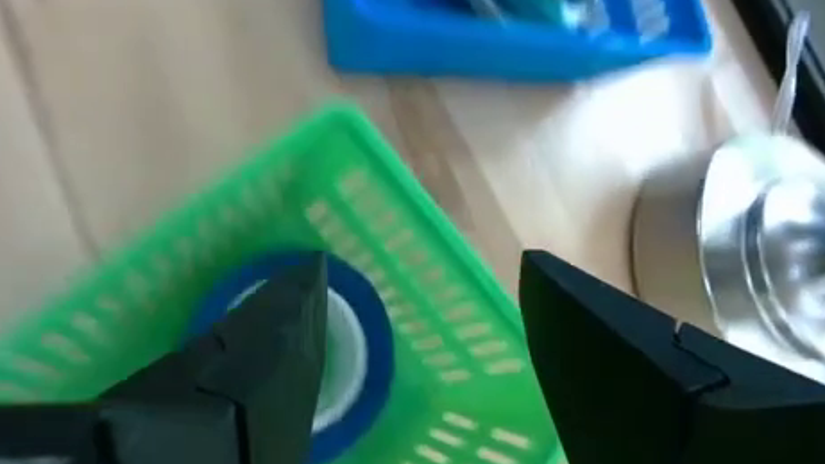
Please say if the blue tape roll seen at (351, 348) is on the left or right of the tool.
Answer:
Left
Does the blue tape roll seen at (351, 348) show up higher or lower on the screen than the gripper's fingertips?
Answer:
Lower
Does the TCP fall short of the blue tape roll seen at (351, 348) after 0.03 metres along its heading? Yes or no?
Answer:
Yes
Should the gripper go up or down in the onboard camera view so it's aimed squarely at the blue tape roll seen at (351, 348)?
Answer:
Down
